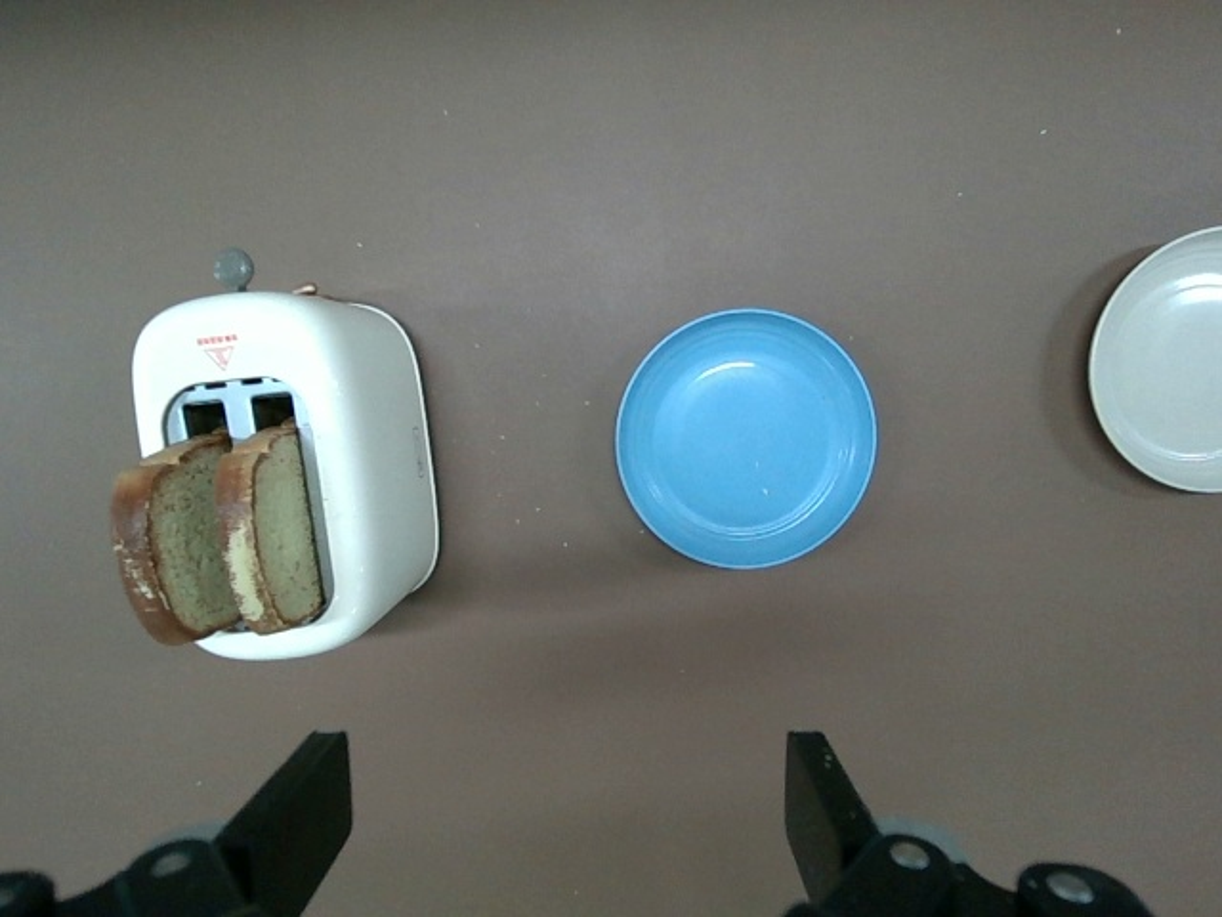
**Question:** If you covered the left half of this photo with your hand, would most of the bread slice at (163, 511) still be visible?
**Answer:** no

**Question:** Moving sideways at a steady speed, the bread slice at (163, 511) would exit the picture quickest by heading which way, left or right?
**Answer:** left

